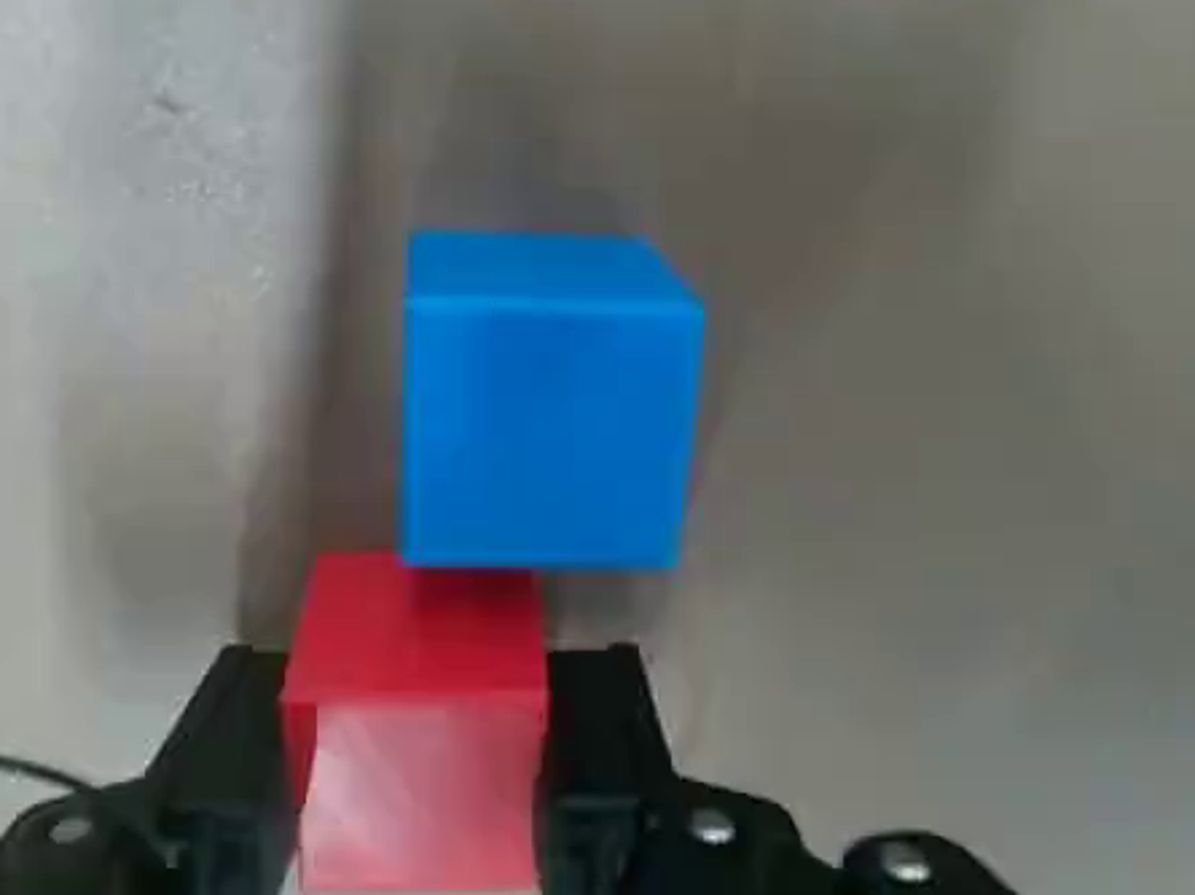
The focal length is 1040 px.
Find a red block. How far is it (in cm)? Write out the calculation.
Location: (414, 702)
Opposite edges: (285, 722), (543, 722)
Span in the image = 543 - 285 = 258 px
True span ≈ 3.1 cm
Depth = focal length * true span / span in the image = 1040 * 3.1 / 258 = 12.5 cm
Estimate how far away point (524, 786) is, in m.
0.128
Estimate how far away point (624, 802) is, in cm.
10.9
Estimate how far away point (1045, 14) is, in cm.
14.6
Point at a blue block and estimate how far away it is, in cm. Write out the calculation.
Location: (551, 345)
Opposite edges: (404, 398), (696, 405)
Span in the image = sqrt((696 - 404)^2 + (405 - 398)^2) = 292 px
True span ≈ 3.5 cm
Depth = focal length * true span / span in the image = 1040 * 3.5 / 292 = 12.5 cm
